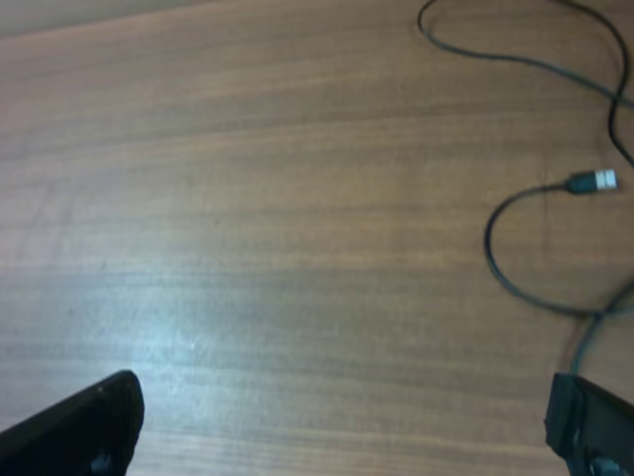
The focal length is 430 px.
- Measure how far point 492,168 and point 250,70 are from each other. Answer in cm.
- ~28.7 centimeters.
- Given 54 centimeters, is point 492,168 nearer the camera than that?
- Yes.
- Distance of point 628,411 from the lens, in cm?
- ~6.9 centimeters.
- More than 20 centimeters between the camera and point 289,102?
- Yes.
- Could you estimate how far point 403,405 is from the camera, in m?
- ~0.275 meters.
